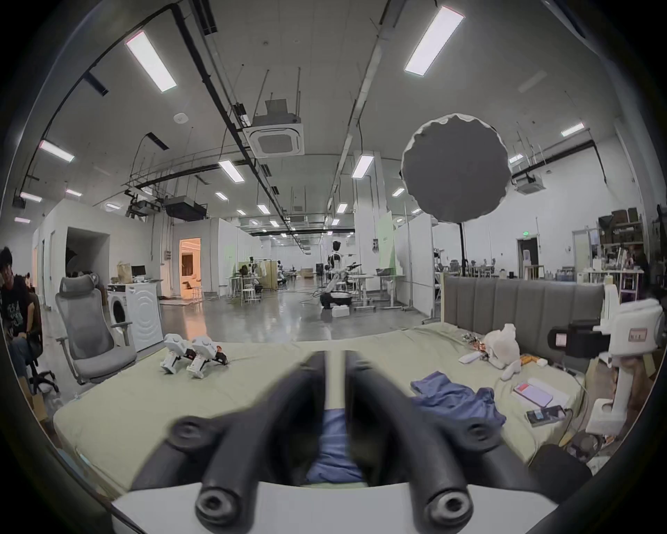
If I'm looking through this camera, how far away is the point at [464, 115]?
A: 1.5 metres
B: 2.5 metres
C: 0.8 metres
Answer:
C: 0.8 metres
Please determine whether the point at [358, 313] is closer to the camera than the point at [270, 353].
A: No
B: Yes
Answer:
A: No
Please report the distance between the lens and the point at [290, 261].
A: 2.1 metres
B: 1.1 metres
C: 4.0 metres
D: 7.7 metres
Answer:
D: 7.7 metres
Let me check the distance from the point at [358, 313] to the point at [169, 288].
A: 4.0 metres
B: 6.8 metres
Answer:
B: 6.8 metres
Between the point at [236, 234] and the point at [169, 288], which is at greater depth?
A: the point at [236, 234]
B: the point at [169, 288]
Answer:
A: the point at [236, 234]
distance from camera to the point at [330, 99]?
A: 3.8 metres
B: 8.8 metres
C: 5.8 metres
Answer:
A: 3.8 metres
